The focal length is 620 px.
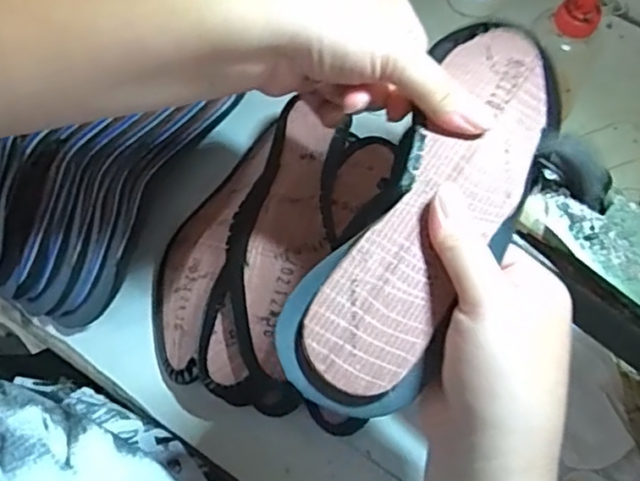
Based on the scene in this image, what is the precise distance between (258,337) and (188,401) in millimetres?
84

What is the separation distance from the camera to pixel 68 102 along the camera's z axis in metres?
0.280

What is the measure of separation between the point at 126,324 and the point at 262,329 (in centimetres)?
12.6

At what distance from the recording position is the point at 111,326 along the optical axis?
466 mm

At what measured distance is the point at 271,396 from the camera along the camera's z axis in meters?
0.435

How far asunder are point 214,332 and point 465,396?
213 mm

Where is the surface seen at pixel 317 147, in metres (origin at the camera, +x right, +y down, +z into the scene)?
(-0.002, -0.070, 0.464)

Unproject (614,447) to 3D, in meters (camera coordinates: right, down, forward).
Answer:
(0.199, 0.140, 0.418)

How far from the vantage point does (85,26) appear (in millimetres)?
261

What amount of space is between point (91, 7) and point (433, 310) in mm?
199

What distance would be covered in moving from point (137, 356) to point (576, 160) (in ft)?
1.089

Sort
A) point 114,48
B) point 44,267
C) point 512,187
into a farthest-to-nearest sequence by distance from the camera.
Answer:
point 44,267, point 512,187, point 114,48

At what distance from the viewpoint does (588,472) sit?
0.416 metres

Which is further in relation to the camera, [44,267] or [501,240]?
[44,267]

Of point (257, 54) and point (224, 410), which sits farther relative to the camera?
point (224, 410)

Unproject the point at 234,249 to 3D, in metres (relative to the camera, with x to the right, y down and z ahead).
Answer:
(-0.058, 0.006, 0.424)

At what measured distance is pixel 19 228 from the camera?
452 millimetres

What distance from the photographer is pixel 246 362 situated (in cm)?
41.5

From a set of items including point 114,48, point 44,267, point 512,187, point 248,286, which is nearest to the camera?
point 114,48

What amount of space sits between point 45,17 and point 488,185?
0.688 feet

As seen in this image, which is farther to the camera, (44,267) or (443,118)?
(44,267)

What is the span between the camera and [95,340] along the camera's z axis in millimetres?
463

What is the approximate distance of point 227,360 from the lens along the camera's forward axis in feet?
1.364
